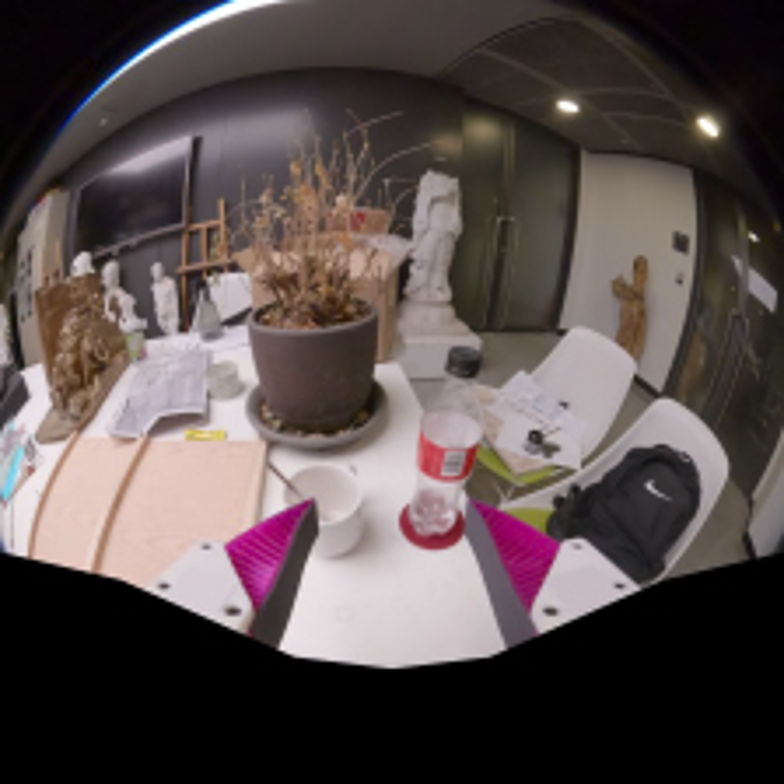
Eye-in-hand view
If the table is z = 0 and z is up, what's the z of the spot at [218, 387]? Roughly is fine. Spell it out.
Three centimetres.

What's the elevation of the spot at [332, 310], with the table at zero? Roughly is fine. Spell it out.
Twenty-one centimetres.

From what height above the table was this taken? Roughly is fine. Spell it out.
Thirty-five centimetres.

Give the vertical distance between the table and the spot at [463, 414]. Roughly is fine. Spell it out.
Twenty centimetres.

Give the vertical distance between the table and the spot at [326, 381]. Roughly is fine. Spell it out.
Twelve centimetres.

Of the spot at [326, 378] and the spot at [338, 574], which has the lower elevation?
The spot at [338, 574].

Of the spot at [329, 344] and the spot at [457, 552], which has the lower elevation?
The spot at [457, 552].

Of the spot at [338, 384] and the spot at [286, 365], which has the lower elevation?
The spot at [338, 384].

